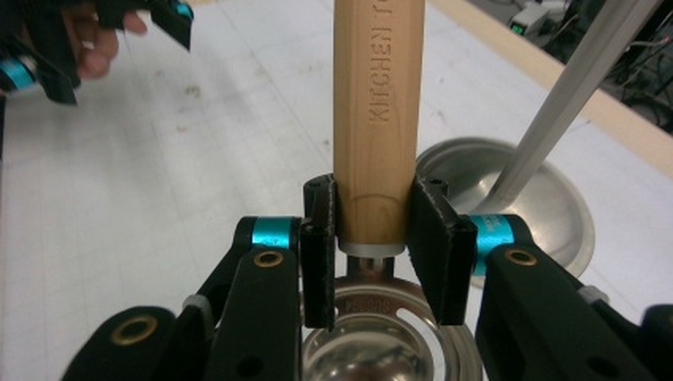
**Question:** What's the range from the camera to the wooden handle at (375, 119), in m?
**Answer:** 0.090 metres

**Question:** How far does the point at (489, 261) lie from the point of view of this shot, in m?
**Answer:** 0.068 metres

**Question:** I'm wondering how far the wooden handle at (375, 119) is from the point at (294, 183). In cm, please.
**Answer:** 20.2 centimetres

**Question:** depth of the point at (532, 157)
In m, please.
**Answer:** 0.222 metres

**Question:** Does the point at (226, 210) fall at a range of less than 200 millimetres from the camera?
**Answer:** no

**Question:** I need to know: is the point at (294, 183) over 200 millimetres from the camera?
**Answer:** yes

